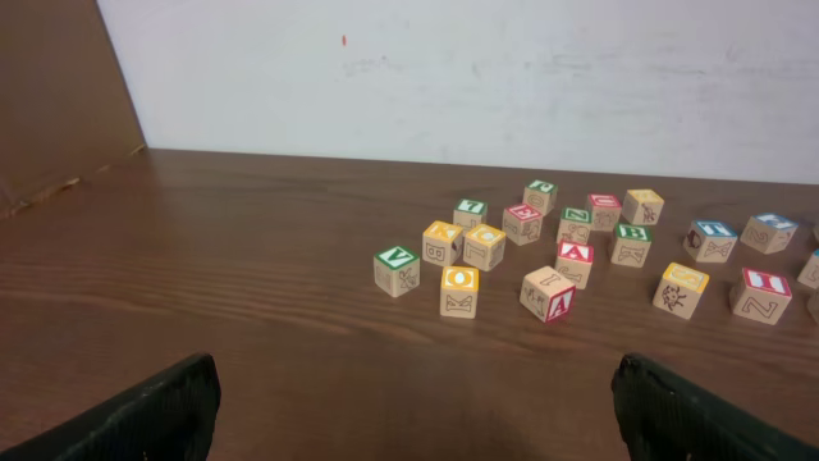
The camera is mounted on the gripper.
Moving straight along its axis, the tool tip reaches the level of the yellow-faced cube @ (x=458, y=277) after 21.8 centimetres.
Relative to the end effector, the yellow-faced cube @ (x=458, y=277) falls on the right.
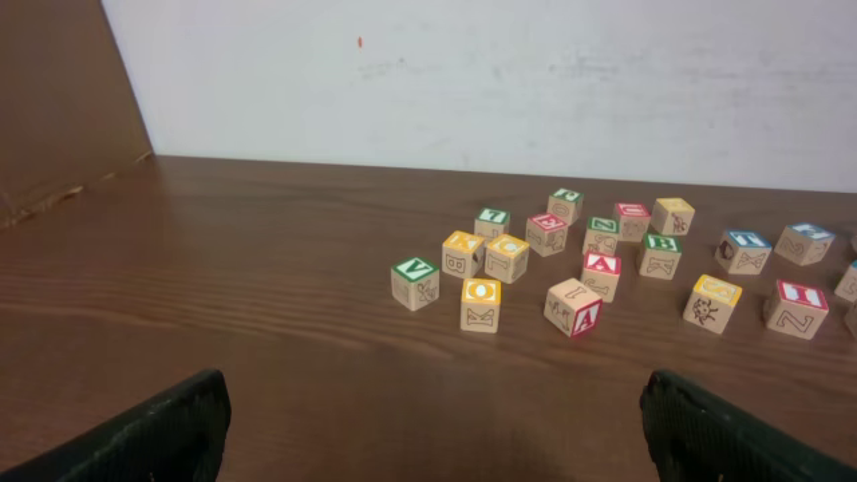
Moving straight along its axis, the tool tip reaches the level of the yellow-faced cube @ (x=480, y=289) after 21.8 centimetres.
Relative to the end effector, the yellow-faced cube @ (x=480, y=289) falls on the right.
